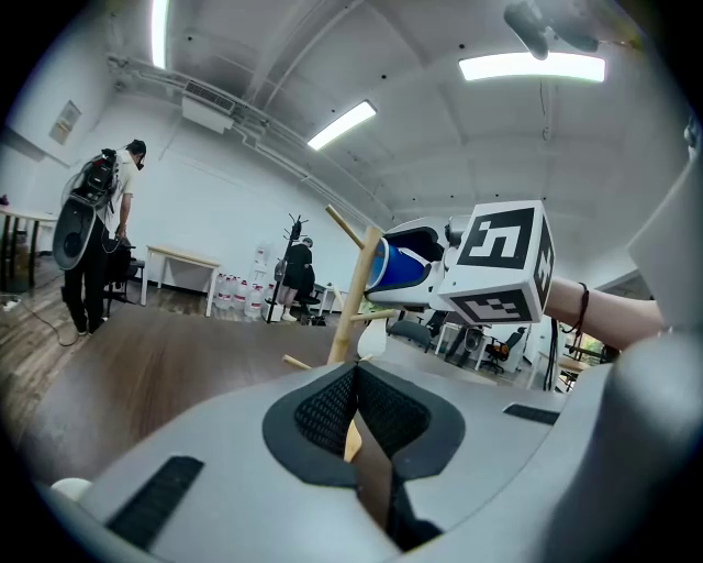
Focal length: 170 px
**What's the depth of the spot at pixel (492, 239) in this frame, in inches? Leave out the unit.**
3.9

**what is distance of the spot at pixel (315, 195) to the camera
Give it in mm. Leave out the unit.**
3494

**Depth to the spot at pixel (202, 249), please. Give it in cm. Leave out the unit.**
222.2

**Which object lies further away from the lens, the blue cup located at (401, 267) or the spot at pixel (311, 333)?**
spot at pixel (311, 333)

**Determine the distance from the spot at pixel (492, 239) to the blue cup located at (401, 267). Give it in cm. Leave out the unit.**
11.9

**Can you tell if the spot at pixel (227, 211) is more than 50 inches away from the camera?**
Yes.

